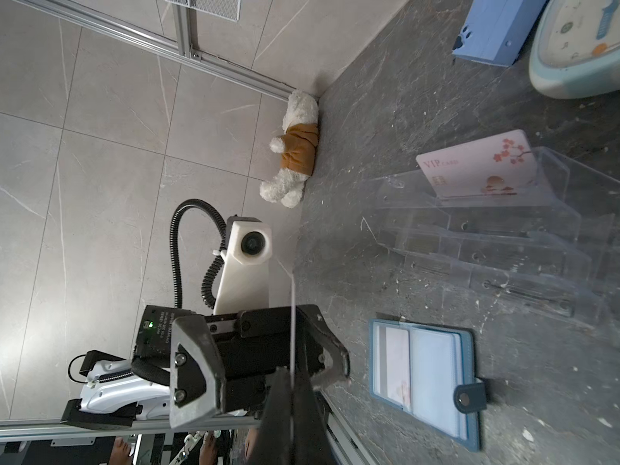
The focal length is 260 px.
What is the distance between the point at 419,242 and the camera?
0.371 metres

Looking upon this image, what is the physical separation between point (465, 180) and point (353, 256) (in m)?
0.307

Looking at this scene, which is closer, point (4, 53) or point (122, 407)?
point (122, 407)

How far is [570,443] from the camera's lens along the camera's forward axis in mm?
209

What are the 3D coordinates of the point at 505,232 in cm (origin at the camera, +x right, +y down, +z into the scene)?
(19.2, 0.0, 27.3)

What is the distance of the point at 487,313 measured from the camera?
0.276 m

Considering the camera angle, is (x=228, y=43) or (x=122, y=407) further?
(x=228, y=43)

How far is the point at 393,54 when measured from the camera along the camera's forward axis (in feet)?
1.637

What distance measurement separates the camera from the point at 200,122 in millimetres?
783

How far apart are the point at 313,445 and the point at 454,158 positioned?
216 millimetres

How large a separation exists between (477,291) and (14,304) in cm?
100.5

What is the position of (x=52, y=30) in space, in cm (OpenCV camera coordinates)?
(-67.9, -50.2, 64.3)

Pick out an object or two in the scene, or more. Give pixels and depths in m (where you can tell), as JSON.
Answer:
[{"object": "clear acrylic rack", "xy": [500, 241]}, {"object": "VIP card", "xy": [476, 165], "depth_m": 0.205}]

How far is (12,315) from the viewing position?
24.40 inches

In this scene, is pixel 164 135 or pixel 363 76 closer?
pixel 363 76

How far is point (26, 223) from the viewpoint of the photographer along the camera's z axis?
0.629 meters

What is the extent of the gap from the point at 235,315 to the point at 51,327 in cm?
78.1

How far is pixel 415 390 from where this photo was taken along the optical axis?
0.327m
